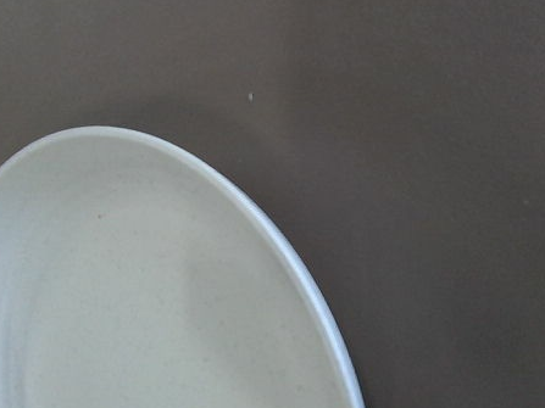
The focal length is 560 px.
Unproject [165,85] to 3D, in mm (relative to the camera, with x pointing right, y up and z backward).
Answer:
(-38, 42, -202)

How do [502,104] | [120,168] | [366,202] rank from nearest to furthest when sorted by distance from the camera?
[502,104] < [366,202] < [120,168]

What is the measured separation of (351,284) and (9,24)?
0.181 metres

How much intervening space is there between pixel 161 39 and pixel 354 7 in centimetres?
7.4

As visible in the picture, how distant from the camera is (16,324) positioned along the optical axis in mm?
251

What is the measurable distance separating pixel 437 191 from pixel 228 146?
72mm

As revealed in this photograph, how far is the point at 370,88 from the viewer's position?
16.3cm

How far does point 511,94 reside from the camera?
0.143 metres

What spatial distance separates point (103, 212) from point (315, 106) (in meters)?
0.093

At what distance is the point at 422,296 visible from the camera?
16.0 cm

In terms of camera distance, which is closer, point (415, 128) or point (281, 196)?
point (415, 128)

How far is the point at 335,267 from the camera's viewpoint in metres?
0.173

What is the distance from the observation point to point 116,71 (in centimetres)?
21.3

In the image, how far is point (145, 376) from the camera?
0.708ft

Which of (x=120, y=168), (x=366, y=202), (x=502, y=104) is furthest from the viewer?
(x=120, y=168)

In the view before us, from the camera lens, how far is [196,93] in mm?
195

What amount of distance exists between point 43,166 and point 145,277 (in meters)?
0.055

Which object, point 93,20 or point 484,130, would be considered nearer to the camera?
point 484,130

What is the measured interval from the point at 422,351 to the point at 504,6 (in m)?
0.098

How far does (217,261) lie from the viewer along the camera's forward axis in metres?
0.190

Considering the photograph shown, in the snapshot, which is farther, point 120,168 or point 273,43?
point 120,168

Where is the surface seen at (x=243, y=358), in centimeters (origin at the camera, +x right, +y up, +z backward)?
(-0.9, -5.1, -19.0)

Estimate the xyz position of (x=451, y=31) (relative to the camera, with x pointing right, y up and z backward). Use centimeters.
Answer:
(4.9, 4.8, -14.9)
